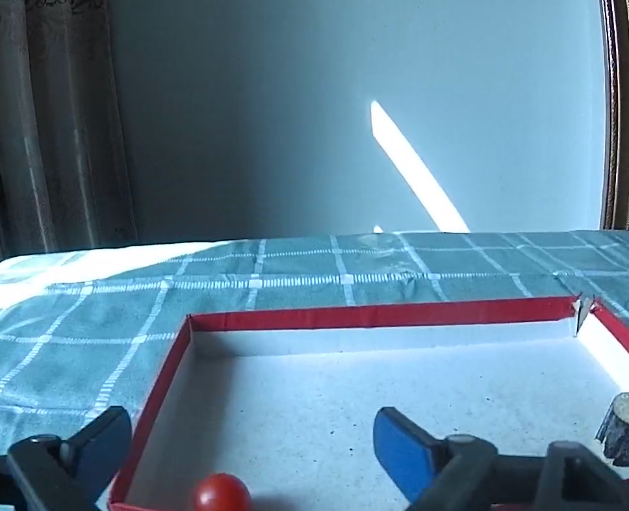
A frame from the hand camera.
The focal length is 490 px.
Which is nearer to us in this shot, the point at [355, 470] or the point at [189, 26]? -> The point at [355, 470].
Is the point at [353, 301] less than 73 centimetres from the camera? Reply YES or NO. -> YES.
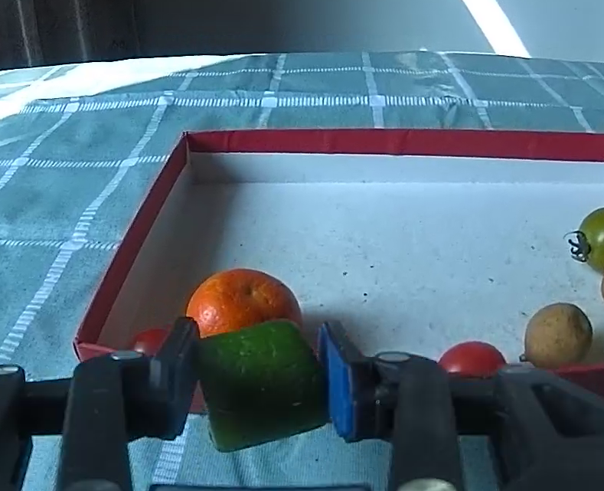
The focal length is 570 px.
Which is nearer to us in this shot, the point at [305, 390] or the point at [350, 258]? -> The point at [305, 390].
Is the point at [405, 465] less than 10 centimetres from the camera? Reply YES or NO. -> YES.
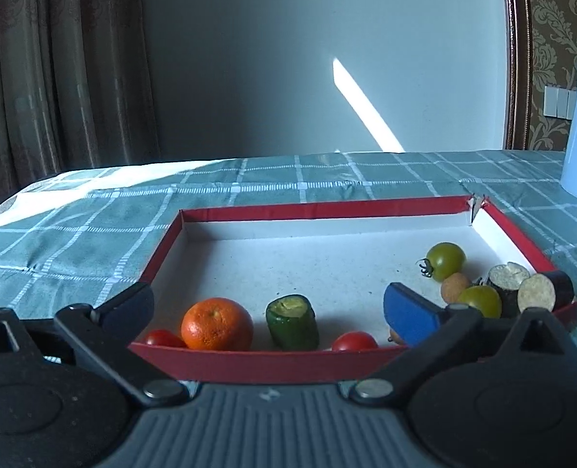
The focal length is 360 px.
Which is nearer to us in this shot, the point at [307, 27] or the point at [39, 2]? -> The point at [39, 2].
Is the point at [247, 264] less than 13 centimetres from the camera? Reply YES or NO. -> NO.
